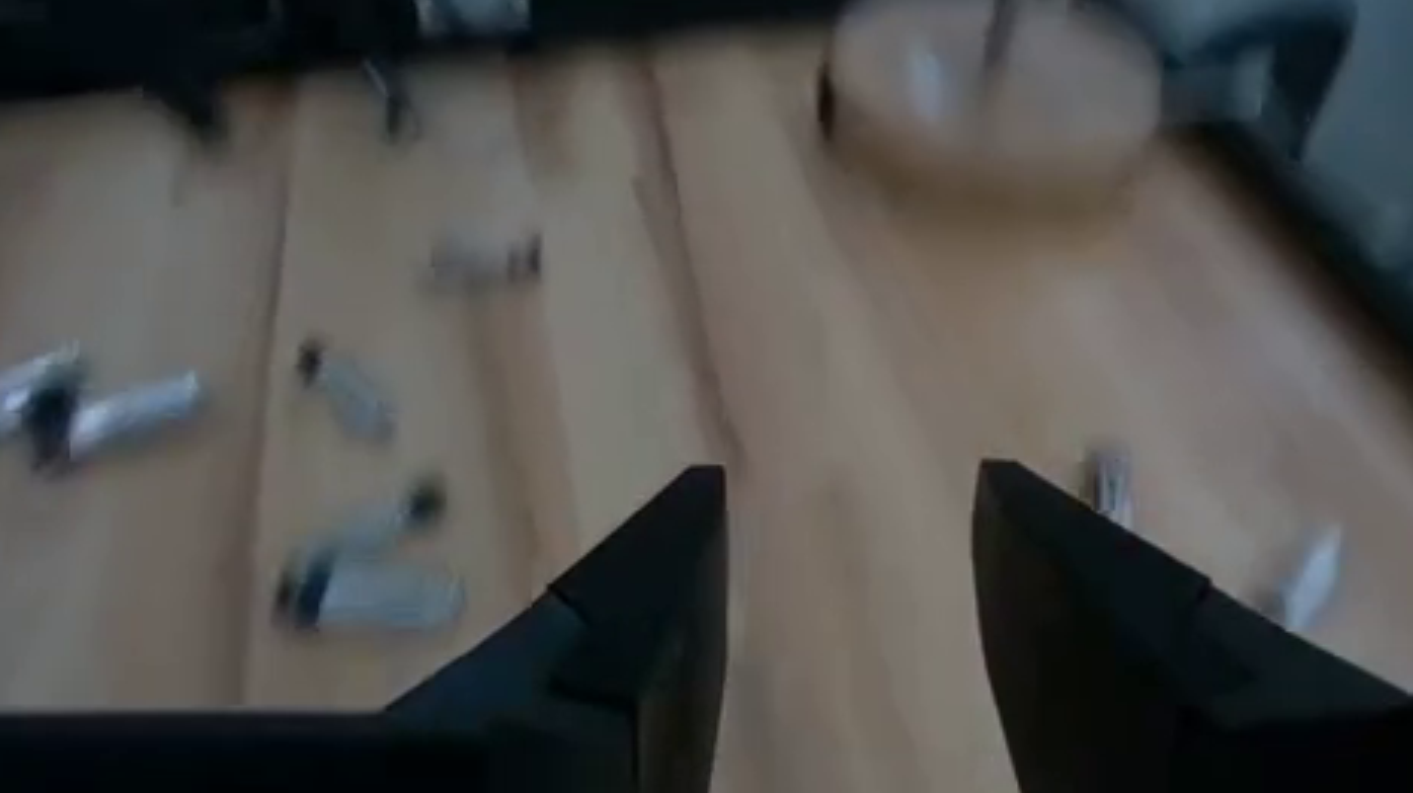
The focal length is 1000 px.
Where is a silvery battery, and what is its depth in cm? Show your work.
Pixel: (338, 597)
Opposite edges: (278, 593), (460, 593)
Span in pixels = 460 - 278 = 182 px
True span ~ 5.0 cm
Distance = focal length * true span / span in pixels = 1000 * 5.0 / 182 = 27.5 cm
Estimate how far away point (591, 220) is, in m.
0.39
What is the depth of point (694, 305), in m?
0.36
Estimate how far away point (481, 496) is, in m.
0.30
